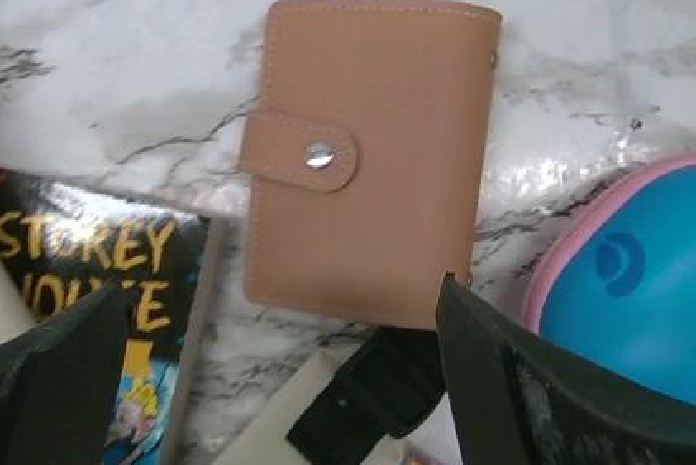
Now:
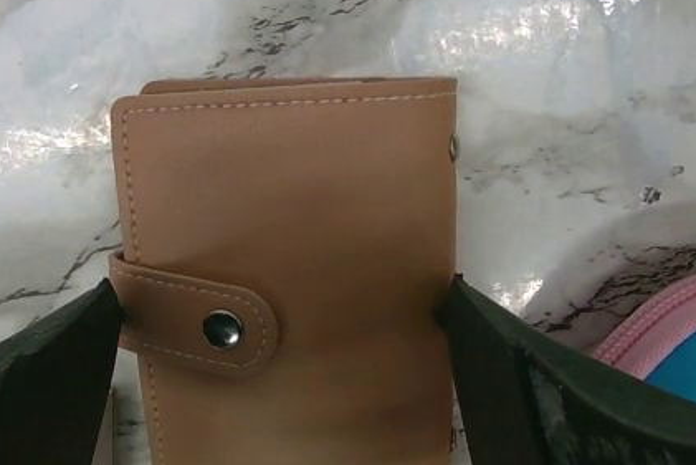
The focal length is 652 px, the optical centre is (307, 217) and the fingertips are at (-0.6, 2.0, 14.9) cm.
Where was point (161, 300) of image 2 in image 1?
[277, 132]
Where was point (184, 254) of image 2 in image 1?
[300, 103]
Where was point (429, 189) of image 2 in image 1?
[473, 78]
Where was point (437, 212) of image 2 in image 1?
[477, 95]
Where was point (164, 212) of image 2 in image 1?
[292, 75]
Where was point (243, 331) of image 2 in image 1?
[333, 157]
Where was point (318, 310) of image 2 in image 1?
[392, 150]
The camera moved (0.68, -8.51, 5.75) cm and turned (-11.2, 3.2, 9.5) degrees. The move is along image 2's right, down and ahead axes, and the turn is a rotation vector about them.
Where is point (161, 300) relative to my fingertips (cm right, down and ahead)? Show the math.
Same point in image 1: (277, 132)
Lens distortion: small
Without the rotation = (277, 132) rotated by (11.2, -3.2, -9.5) degrees = (213, 7)
Parallax in y = 7 - 300 = -293 px
Pixels from centre = 7 - 217 = -210 px
Depth = (focal length * move down - pixels from centre * move ahead) / parallax = (652 * (-8.51) - (-210) * 5.75) / (-293) = (-5548.52 - (-1207.5)) / (-293) = -4341.02 / (-293) = 14.8 cm
Right of the camera = (x - centre x) * depth / focal length = (161 - 307) * 14.8 / 652 = -3.3 cm
Down from the camera = (y - centre y) * depth / focal length = (300 - 217) * 14.8 / 652 = 1.9 cm
From the fingertips = (right, down, depth) - fingertips = (-3.3, 1.9, 14.8) - (-0.6, 2.0, 14.9) = (-2.7, -0.1, -0.1) cm
Between the fingers? maybe
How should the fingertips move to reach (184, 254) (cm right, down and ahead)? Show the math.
Same point in image 1: (300, 103)
Lens distortion: small
Without the rotation = (300, 103) rotated by (11.2, -3.2, -9.5) degrees = (231, -29)
Parallax in y = -29 - 254 = -283 px
Pixels from centre = -29 - 217 = -246 px
Depth = (focal length * move down - pixels from centre * move ahead) / parallax = (652 * (-8.51) - (-246) * 5.75) / (-283) = (-5548.52 - (-1414.5)) / (-283) = -4134.02 / (-283) = 14.6 cm
Right of the camera = (x - centre x) * depth / focal length = (184 - 307) * 14.6 / 652 = -2.8 cm
Down from the camera = (y - centre y) * depth / focal length = (254 - 217) * 14.6 / 652 = 0.8 cm
From the fingertips = (right, down, depth) - fingertips = (-2.8, 0.8, 14.6) - (-0.6, 2.0, 14.9) = (-2.2, -1.2, -0.3) cm
Between the fingers? maybe
